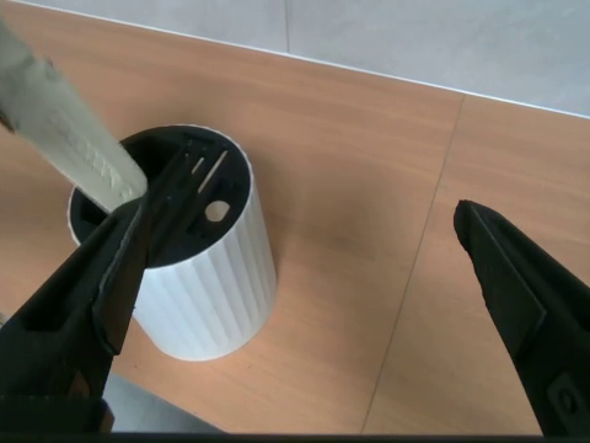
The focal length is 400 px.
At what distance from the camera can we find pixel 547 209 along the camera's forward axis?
55.4 cm

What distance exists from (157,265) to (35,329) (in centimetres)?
20.8

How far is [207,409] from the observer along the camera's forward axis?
40.8 centimetres

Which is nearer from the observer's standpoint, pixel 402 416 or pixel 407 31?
pixel 402 416

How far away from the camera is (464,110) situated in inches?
26.66

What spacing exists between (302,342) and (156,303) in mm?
192

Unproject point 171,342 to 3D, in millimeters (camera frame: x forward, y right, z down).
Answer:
(390, -122, 119)

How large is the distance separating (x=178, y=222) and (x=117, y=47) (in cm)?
72.4

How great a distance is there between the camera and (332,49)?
714mm

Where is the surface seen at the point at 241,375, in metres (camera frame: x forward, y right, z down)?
(0.427, -0.058, 0.165)

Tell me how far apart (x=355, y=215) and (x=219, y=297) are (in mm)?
270

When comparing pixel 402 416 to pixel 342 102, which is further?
pixel 342 102

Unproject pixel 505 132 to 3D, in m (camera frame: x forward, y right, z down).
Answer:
(0.648, 0.334, -0.142)

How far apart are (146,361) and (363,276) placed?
270 millimetres

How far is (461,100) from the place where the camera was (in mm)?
684

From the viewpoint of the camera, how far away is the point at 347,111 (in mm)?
687

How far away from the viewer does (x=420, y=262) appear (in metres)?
0.51

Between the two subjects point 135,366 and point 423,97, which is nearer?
point 135,366

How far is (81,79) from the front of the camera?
0.78 m

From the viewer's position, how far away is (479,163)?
1.999 feet
